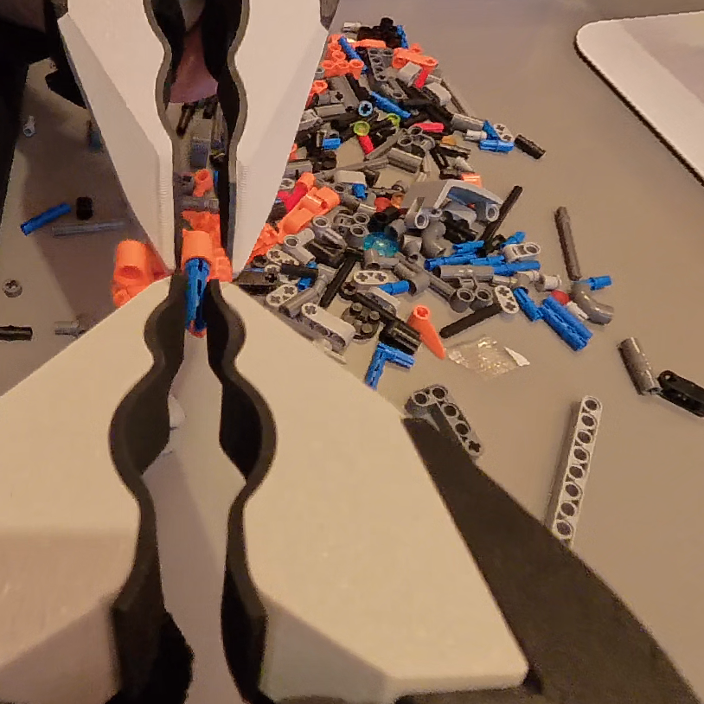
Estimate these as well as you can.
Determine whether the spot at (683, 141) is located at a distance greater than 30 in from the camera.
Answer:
No.
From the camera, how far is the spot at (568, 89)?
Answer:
17.1 in.
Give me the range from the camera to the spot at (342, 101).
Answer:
14.6 in.
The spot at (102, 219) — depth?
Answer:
11.6 in.
